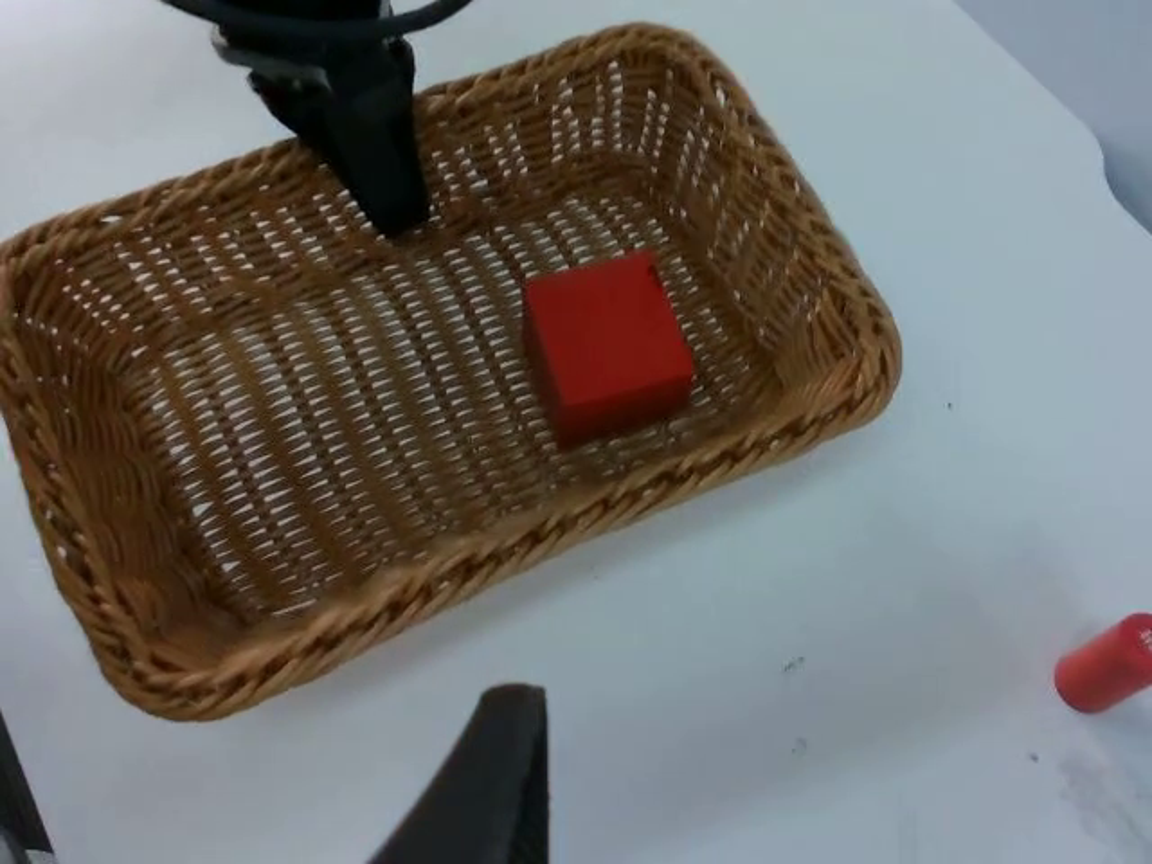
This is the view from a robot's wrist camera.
(1) Tell me the distance from the camera to the basket at (846, 378). I need it in metres.
Solution: Roughly 0.465 m
(2) Tell me the width of the cube at (607, 346) in the real world. I need it in metres.
Solution: Roughly 0.069 m
(3) How far away does the cylinder at (1107, 663) sit from the point where this was shot, in metres?
Solution: Roughly 0.477 m
